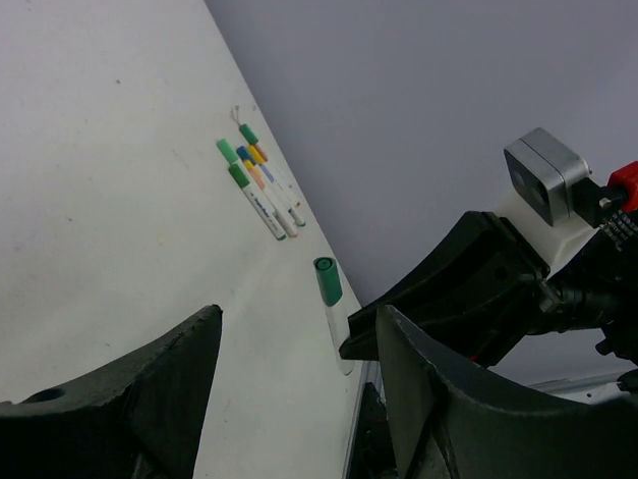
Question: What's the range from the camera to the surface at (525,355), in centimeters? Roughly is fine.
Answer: I'd estimate 79 cm.

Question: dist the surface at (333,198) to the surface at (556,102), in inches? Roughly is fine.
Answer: About 15 in apart.

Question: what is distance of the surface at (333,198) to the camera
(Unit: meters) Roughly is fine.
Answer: About 0.73 m.

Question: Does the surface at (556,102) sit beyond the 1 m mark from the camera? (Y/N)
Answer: N

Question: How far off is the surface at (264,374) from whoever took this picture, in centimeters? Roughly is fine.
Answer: Close to 42 cm.

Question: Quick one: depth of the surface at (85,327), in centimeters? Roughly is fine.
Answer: Looks like 27 cm.

